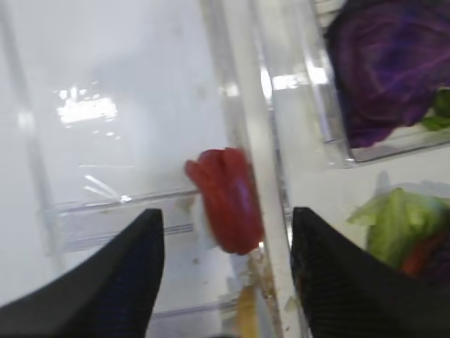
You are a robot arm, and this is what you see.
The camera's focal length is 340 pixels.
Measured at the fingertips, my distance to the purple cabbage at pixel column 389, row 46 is 20.7 cm.
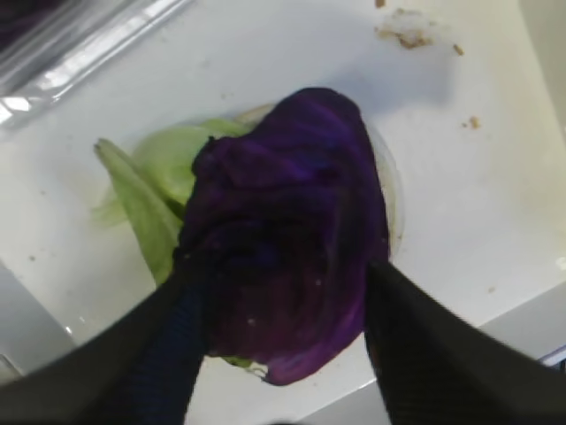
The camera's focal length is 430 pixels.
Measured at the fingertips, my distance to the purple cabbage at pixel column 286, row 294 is 0.4 cm.
